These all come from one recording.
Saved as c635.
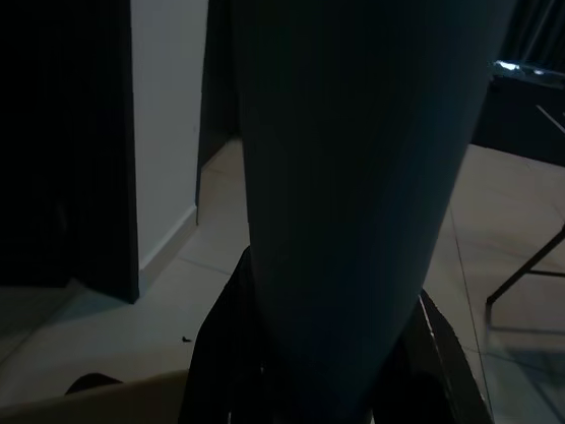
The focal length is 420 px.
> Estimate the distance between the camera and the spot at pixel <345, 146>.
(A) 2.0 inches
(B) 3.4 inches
A
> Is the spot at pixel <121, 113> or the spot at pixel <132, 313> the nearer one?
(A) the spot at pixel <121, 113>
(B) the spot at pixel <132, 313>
A
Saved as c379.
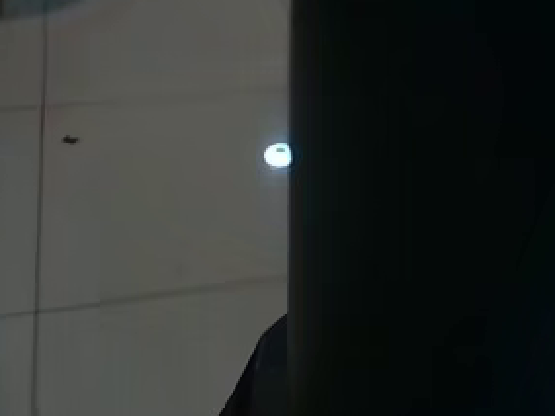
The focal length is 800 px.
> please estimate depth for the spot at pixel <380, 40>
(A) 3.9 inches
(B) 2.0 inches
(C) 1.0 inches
B
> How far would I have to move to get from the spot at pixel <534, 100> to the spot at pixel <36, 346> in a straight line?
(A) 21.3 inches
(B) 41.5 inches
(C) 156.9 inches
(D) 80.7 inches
B
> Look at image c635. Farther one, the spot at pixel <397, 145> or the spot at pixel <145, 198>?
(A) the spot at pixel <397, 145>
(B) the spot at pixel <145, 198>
B
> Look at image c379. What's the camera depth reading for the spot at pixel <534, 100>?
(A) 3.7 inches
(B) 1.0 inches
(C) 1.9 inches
C
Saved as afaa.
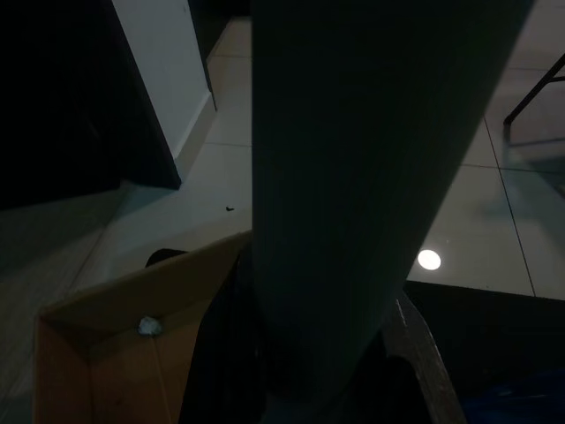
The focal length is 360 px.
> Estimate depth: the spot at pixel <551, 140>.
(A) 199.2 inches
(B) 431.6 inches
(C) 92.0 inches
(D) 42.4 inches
D
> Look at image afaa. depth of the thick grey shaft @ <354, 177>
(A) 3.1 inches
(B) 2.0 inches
B
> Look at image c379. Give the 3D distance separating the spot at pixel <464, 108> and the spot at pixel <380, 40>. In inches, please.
0.3 inches
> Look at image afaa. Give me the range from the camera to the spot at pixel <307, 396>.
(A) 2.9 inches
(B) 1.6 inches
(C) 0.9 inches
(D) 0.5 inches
A
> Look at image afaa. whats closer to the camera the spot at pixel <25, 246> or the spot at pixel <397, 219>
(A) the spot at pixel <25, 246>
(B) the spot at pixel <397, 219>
B
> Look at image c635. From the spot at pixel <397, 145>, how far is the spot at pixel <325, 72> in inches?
0.5 inches
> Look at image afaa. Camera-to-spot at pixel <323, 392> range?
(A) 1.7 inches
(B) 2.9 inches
B
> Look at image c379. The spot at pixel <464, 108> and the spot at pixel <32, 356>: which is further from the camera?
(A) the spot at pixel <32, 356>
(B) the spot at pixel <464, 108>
A
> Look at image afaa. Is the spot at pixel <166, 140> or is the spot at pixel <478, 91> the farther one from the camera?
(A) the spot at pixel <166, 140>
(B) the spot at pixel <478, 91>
A
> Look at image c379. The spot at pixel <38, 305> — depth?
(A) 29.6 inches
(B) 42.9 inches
B
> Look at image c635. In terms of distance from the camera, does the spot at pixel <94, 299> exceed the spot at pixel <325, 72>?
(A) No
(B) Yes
B
